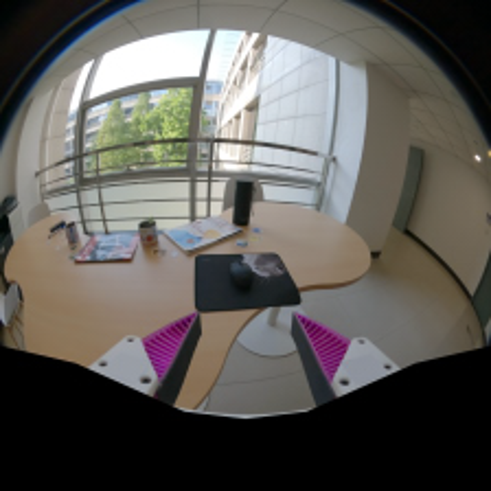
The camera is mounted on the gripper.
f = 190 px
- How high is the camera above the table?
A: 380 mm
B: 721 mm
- A
